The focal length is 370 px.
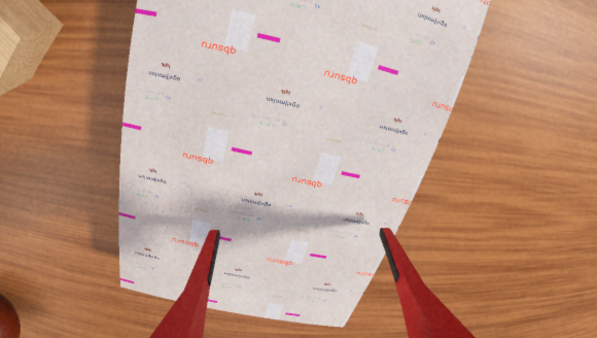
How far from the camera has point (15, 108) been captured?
6.87 inches

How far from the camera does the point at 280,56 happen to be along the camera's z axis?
14.0 centimetres

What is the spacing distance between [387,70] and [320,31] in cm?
3.2

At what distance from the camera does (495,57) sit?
0.584ft

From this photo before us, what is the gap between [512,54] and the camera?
17.7 cm

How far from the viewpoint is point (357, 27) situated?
13.6 centimetres

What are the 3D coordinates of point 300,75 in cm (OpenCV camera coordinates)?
(0.1, -3.7, 14.5)

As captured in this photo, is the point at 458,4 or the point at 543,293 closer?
the point at 458,4

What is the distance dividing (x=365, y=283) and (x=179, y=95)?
0.470 ft

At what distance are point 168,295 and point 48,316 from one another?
0.576 ft

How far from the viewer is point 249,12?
0.430 ft

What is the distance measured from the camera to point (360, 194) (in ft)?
0.569

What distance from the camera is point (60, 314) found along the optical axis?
0.869 ft

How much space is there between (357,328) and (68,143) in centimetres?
24.8

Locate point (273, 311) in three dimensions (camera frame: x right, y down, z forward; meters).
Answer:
(-0.014, 0.086, 0.212)
